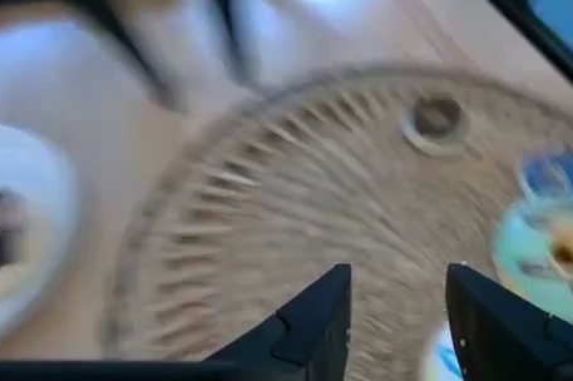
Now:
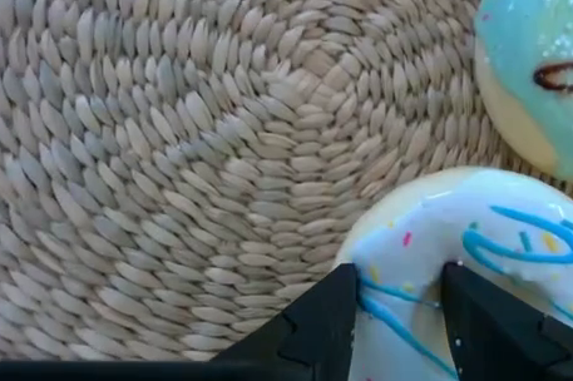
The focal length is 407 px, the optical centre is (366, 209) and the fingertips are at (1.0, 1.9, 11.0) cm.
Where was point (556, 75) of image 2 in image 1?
[531, 270]
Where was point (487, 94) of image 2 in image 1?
[500, 274]
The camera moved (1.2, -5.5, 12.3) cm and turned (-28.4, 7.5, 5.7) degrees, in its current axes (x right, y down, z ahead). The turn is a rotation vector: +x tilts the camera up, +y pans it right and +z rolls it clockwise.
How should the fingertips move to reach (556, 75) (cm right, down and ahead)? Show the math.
Match in image 1: (531, 270)
Lens distortion: small
Without the rotation = (531, 270) rotated by (28.4, -7.5, -5.7) degrees = (474, 49)
Parallax in x = 474 - 556 = -82 px
Pixels from centre = 474 - 366 = 108 px
Depth = (focal length · move right - pixels from centre · move ahead) / parallax = (407 · 1.2 - 108 · 12.3) / (-82) = (488.4 - 1328.4) / (-82) = -840 / (-82) = 10.2 cm
Right of the camera = (x - centre x) · depth / focal length = (556 - 366) · 10.2 / 407 = 4.8 cm
Down from the camera = (y - centre y) · depth / focal length = (75 - 209) · 10.2 / 407 = -3.4 cm
Offset = (right, down, depth) - fingertips = (4.8, -3.4, 10.2) - (1.0, 1.9, 11.0) = (3.8, -5.3, -0.8) cm
Between the fingers? no
